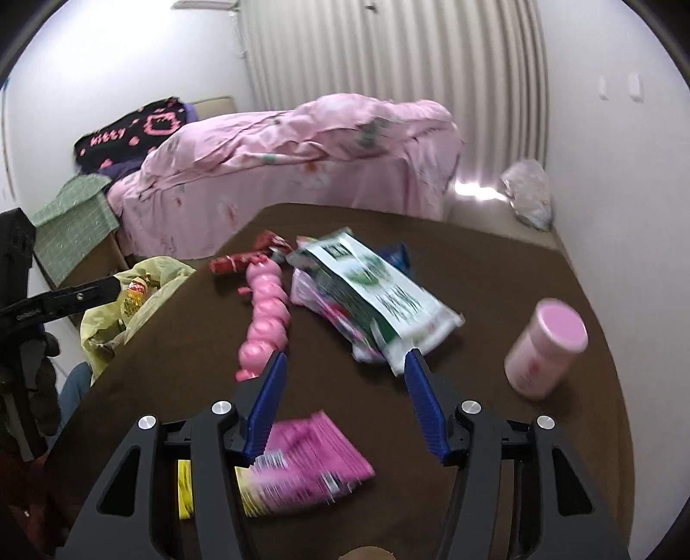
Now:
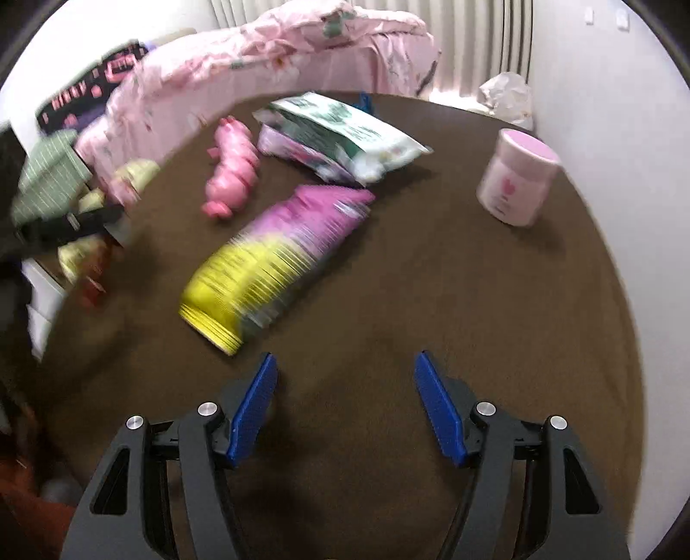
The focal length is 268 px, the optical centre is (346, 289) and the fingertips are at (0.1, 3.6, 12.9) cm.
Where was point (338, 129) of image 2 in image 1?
[375, 301]
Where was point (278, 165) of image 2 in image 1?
[309, 321]
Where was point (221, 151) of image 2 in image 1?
[252, 298]
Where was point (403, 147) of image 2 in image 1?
[437, 322]
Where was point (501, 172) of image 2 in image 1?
[529, 353]
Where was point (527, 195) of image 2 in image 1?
[549, 374]
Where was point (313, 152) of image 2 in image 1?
[347, 323]
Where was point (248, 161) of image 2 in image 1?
[280, 319]
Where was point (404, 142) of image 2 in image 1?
[438, 314]
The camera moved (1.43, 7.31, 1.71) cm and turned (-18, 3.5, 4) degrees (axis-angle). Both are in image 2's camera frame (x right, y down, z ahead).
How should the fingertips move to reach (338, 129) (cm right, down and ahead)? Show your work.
In image 1: (375, 301)
Lens distortion: too large to triangulate
Estimated depth ~ 18.9 cm
Right of the camera ~ -0.6 cm
Down from the camera ~ -13.0 cm
From the fingertips = (right, down, depth) - fingertips = (-0.6, -13.0, 18.9) - (0.1, 3.6, 12.9) = (-0.7, -16.6, 6.0) cm
Would closing now pinch that exact spot? no
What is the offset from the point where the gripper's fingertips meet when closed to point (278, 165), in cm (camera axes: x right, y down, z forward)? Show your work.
In image 1: (309, 321)
Lens distortion: too large to triangulate
Estimated depth ~ 22.5 cm
Right of the camera ~ -6.3 cm
Down from the camera ~ -11.6 cm
From the fingertips = (right, down, depth) - fingertips = (-6.3, -11.6, 22.5) - (0.1, 3.6, 12.9) = (-6.4, -15.2, 9.6) cm
Would closing now pinch that exact spot? no
